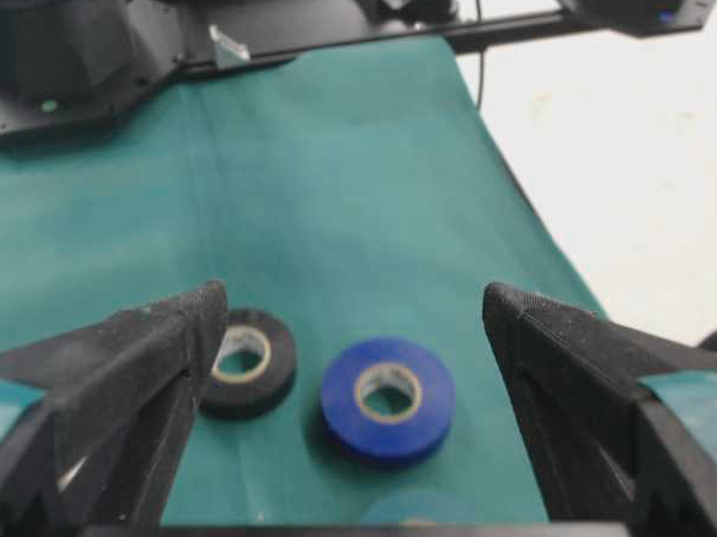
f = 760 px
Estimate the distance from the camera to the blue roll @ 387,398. 17.6 inches
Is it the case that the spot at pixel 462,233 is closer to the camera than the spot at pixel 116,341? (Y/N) N
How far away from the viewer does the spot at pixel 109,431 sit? 4.1 inches
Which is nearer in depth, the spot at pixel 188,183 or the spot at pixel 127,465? the spot at pixel 127,465
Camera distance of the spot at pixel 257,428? 17.0 inches
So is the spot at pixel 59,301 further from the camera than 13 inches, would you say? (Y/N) Y
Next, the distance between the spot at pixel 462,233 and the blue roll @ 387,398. 5.7 inches
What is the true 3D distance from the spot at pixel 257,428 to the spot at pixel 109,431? 13.3 inches
